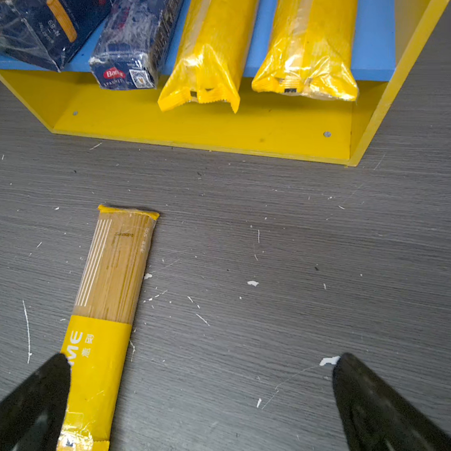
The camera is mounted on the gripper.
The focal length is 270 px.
Input: how far is the labelled bag at (206, 77) off the gripper line vertically in the hand cam
In cm, please. A rough figure will do. Positive means up.
Output: 8
Input: Approach-axis distance from fingertips to the labelled bag at (206, 77), please. In cm, please. A rough figure will do.
Output: 20
